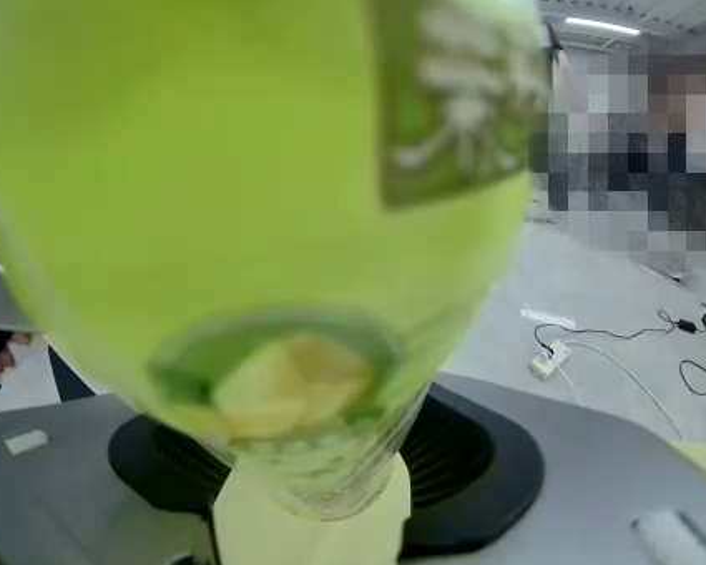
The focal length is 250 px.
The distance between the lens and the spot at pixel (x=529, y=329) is 97 centimeters.
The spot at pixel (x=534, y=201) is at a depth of 236 centimeters.
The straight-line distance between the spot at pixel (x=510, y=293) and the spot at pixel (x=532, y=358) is 41 centimeters.
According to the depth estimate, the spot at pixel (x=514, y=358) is 87 centimeters from the camera.
